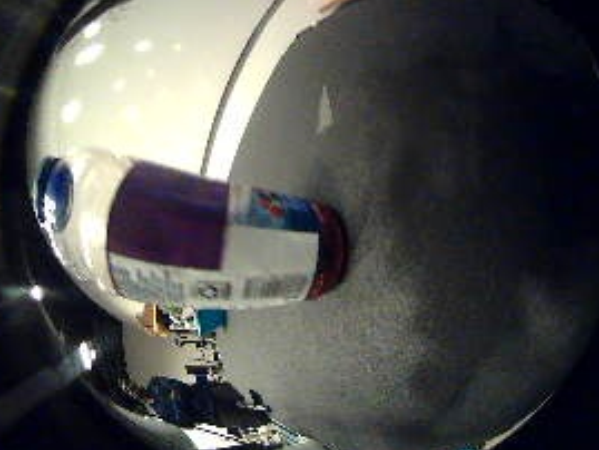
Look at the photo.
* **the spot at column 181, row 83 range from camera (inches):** 17.9
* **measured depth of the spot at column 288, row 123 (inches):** 8.4
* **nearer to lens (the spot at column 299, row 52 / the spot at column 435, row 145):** spot at column 435, row 145
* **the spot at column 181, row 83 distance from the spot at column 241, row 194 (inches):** 31.6
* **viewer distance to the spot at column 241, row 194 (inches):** 2.9
